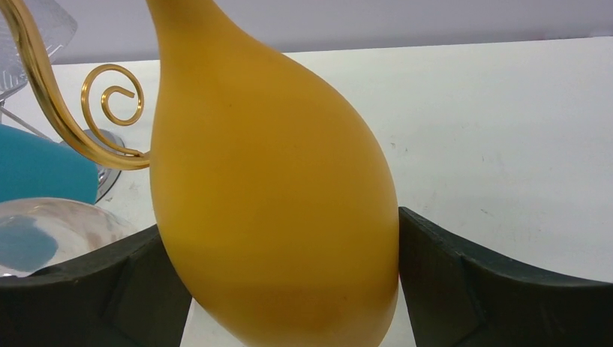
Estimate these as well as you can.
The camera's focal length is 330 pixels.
Camera-to-point (420, 233) range, in inches? Leave out the unit.
4.5
What's the distance to point (169, 19) from the camera position, in inches? Leave out the unit.
2.8
Out of point (497, 338) and point (437, 112), which is closer in?
point (497, 338)
camera distance: point (605, 132) less than point (237, 227)? Yes or no?
no
I want to know how far point (162, 149) is from the camera. (Unit: inches) Leave out the unit.
3.2
I'd like to know the distance between point (237, 227) and point (605, 132). (Unit: inches) Leave out the unit.
16.0
